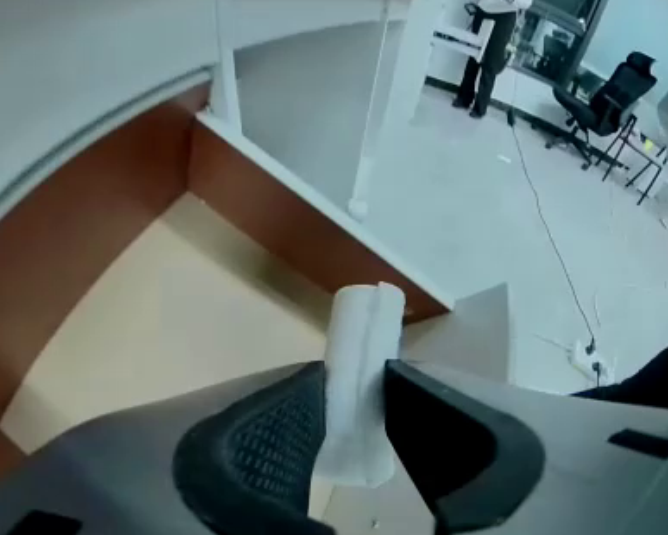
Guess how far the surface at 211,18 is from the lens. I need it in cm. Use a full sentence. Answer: From the lens, the surface at 211,18 is about 11.0 centimeters away.
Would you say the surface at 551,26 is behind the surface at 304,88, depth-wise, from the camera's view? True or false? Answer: True
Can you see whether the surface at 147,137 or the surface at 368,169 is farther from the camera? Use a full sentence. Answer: Between the surface at 147,137 and the surface at 368,169, the more distant from the lens is the surface at 368,169.
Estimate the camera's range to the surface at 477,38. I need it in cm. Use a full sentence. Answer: The camera sees the surface at 477,38 at a depth of 91.7 centimeters.
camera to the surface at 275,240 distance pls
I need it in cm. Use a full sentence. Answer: The distance between the lens and the surface at 275,240 is 25.0 centimeters.
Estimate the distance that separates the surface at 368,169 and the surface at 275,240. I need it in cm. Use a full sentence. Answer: The estimated distance from the surface at 275,240 to the surface at 368,169 is 98.9 centimeters.
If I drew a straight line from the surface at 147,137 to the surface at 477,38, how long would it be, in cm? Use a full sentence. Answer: The direct distance between the surface at 147,137 and the surface at 477,38 works out to 158.7 centimeters.
